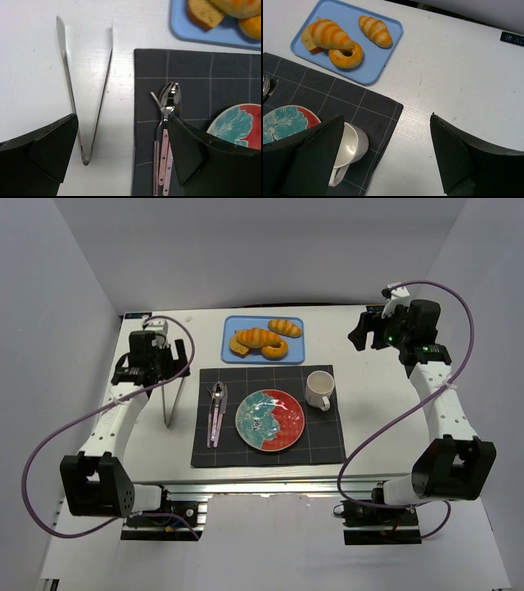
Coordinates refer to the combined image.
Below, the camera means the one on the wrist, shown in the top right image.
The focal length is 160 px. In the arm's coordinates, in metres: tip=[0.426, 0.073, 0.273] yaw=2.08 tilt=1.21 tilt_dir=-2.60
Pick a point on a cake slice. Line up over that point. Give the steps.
Cake slice: pixel (307, 41)
Going straight down, the gripper lands at: (401, 139)
Offset right in the picture ≈ -0.273 m
Offset up in the picture ≈ 0.281 m
Picture right, in the arm's axes = (cos(yaw), sin(yaw)) = (cos(2.08), sin(2.08)) = (-0.487, 0.873)
Picture up, in the arm's axes = (-sin(yaw), cos(yaw)) = (-0.873, -0.487)
Move = offset right × picture right + offset up × picture up = -0.273 × (-0.487, 0.873) + 0.281 × (-0.873, -0.487) = (-0.112, -0.375) m
Goal = tip + move = (0.426, 0.073) + (-0.112, -0.375) = (0.314, -0.302) m
Distance to move = √((-0.112)² + (-0.375)²) = 0.391 m
Lined up to begin with (within 0.02 m)? 0.391 ≥ 0.02, so no
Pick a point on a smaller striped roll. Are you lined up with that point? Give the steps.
Smaller striped roll: pixel (375, 31)
Going straight down, the gripper lands at: (401, 139)
Offset right in the picture ≈ -0.066 m
Offset up in the picture ≈ 0.288 m
Picture right, in the arm's axes = (cos(yaw), sin(yaw)) = (cos(2.08), sin(2.08)) = (-0.487, 0.873)
Picture up, in the arm's axes = (-sin(yaw), cos(yaw)) = (-0.873, -0.487)
Move = offset right × picture right + offset up × picture up = -0.066 × (-0.487, 0.873) + 0.288 × (-0.873, -0.487) = (-0.219, -0.198) m
Goal = tip + move = (0.426, 0.073) + (-0.219, -0.198) = (0.207, -0.125) m
Distance to move = √((-0.219)² + (-0.198)²) = 0.295 m
Lined up (within 0.02 m)? 0.295 ≥ 0.02, so no
